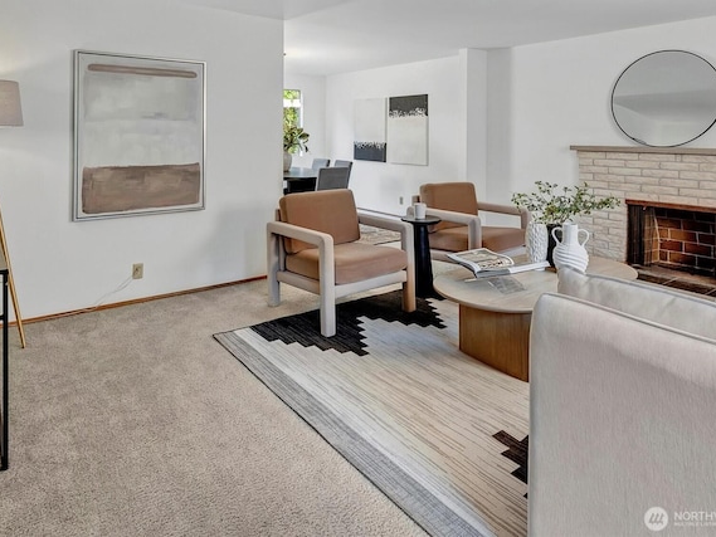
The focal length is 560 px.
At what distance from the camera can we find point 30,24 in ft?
10.9

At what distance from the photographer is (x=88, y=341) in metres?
3.22

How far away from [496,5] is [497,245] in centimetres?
181

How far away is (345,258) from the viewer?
11.1 ft

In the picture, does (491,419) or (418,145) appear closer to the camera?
(491,419)

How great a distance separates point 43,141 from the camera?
3.45m

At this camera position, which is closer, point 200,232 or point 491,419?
point 491,419

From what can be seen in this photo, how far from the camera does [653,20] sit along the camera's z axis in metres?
4.61

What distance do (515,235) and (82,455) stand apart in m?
3.37

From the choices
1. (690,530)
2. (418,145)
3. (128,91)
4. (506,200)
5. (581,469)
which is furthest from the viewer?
(418,145)

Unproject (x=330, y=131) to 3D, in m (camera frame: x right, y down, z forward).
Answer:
(-0.45, -2.23, 9.08)

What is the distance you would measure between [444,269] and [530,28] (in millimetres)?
2285

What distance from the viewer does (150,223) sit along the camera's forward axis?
3977 millimetres

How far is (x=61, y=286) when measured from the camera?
12.0 feet

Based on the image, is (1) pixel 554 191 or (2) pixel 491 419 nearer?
(2) pixel 491 419

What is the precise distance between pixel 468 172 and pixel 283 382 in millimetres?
4156

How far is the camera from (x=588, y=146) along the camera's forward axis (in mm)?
5366

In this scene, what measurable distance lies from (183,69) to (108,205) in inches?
42.9

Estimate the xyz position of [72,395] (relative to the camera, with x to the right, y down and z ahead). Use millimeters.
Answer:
(-1292, 575, 2528)

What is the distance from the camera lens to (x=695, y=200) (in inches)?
185

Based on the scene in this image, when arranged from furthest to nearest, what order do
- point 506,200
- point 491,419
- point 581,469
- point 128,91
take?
point 506,200, point 128,91, point 491,419, point 581,469

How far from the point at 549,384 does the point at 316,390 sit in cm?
145

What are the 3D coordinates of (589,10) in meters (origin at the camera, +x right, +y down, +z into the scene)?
(1.79, -1.99, 4.31)
